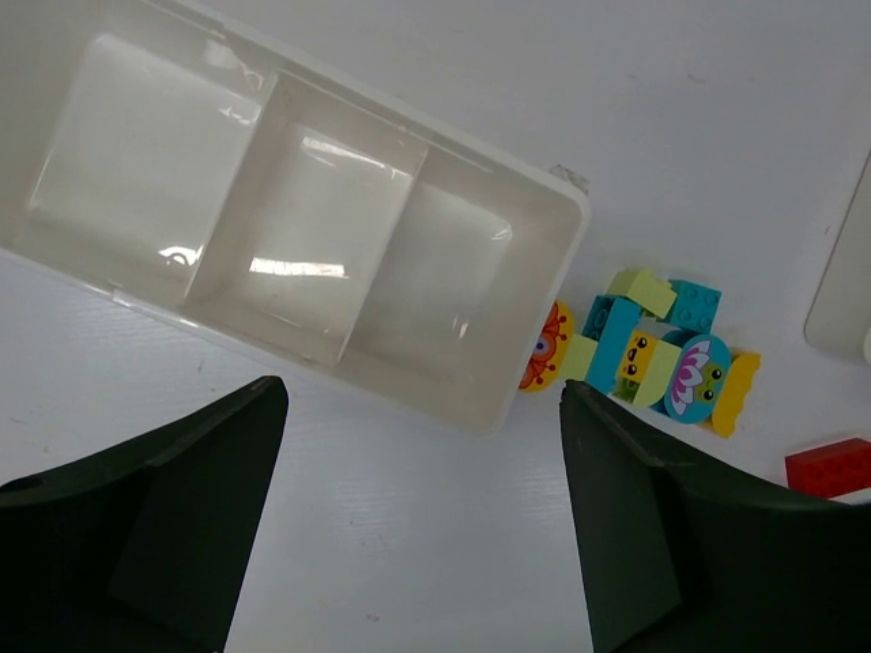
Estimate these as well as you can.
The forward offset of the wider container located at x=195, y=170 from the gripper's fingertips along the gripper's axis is 8.1 inches.
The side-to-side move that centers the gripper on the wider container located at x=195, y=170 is 5.8 inches left.
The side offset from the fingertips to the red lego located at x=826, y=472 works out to 11.7 inches right.
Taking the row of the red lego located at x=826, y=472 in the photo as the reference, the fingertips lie above it.
